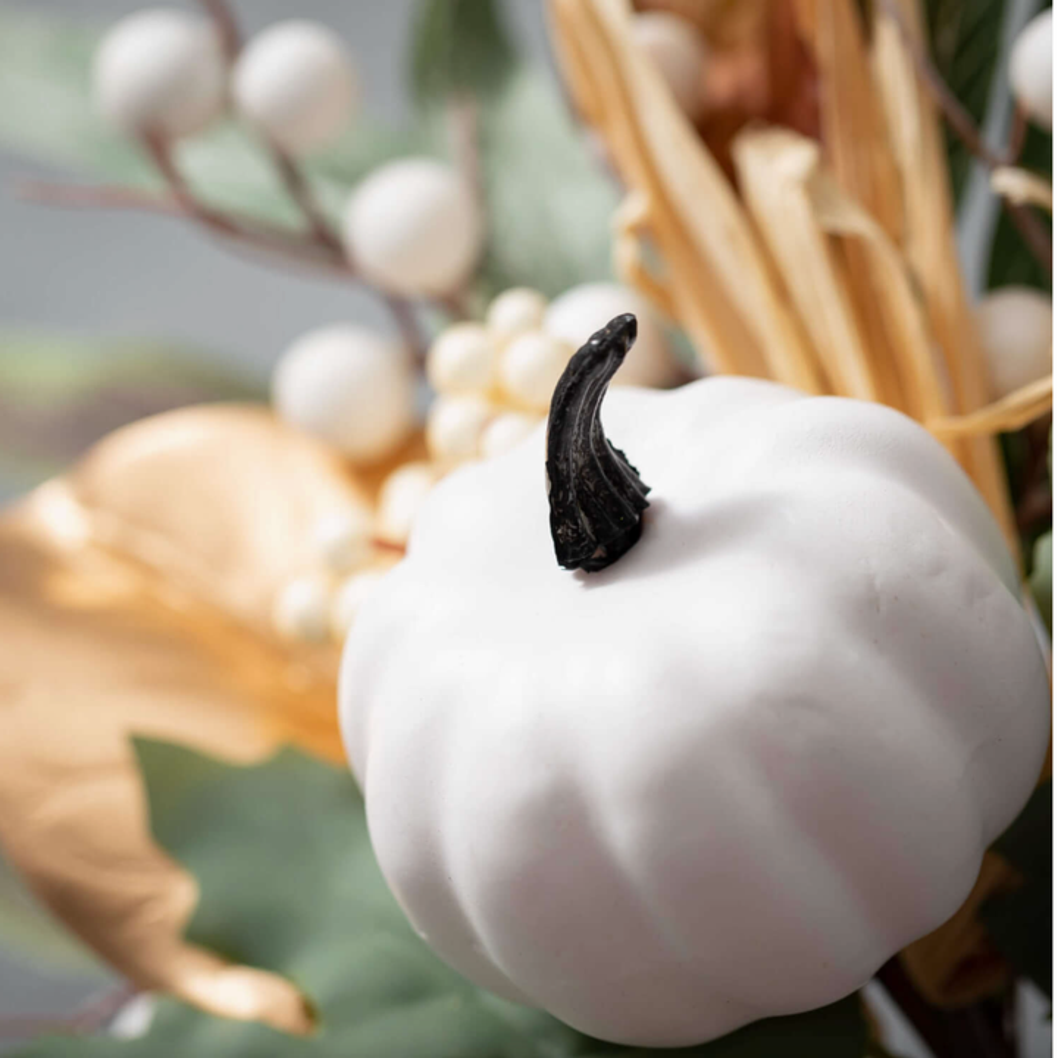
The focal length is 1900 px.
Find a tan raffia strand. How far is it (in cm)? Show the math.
Position in the image: (804, 253)
Opposite edges: (760, 132), (860, 397)
Span in pixels = sqrt((860 - 760)**2 + (397 - 132)**2) = 283 px
True span ~ 3.5 cm
Depth = focal length * true span / span in pixels = 1900 * 3.5 / 283 = 23.5 cm
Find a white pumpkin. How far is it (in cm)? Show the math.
Position in the image: (700, 717)
Opposite edges: (382, 870), (1011, 565)
Span in pixels = sqrt((1011 - 382)**2 + (870 - 565)**2) = 699 px
True span ~ 6.8 cm
Depth = focal length * true span / span in pixels = 1900 * 6.8 / 699 = 18.5 cm
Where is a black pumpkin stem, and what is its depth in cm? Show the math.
Position in the image: (591, 460)
Opposite edges: (591, 572), (597, 331)
Span in pixels = sqrt((597 - 591)**2 + (572 - 331)**2) = 241 px
True span ~ 2.4 cm
Depth = focal length * true span / span in pixels = 1900 * 2.4 / 241 = 18.9 cm
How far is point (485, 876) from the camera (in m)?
0.186
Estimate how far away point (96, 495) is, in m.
0.292
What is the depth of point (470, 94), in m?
0.314
